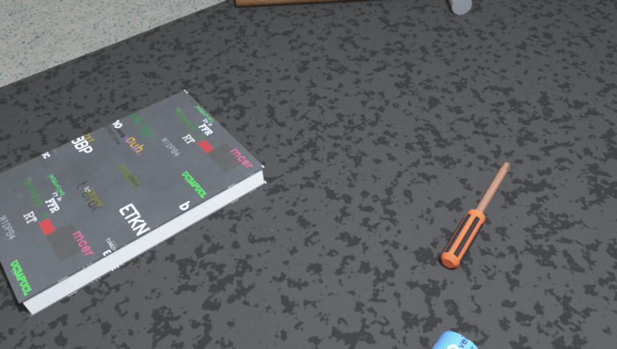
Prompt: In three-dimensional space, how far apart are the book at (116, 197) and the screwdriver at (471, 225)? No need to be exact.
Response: 32 cm.

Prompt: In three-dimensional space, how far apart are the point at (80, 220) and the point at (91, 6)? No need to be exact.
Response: 247 cm.

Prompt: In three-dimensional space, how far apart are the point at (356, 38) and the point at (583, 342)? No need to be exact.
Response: 45 cm.

